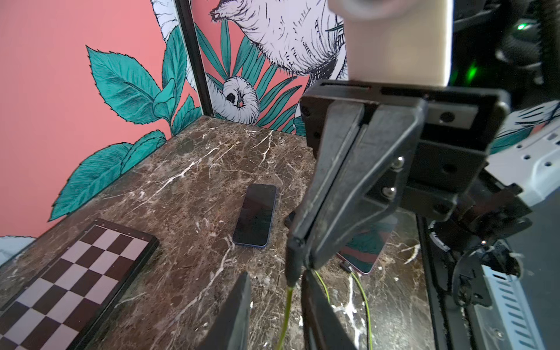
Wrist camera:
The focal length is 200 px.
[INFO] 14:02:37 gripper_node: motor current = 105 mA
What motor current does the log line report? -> 105 mA
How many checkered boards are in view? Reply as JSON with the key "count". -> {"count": 1}
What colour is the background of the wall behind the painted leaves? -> The wall's background is pink.
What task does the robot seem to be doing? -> Handling a thin yellow-green cable
Which object has the greater depth, the phones at x=256, y=216 or point x=420, y=326? Reply in plain English. -> Out of the phones at x=256, y=216 and point x=420, y=326, the one further from the camera is the phones at x=256, y=216.
Depth reading at point x=382, y=156? Reply in plain English. -> From the lens, point x=382, y=156 is about 3.4 inches away.
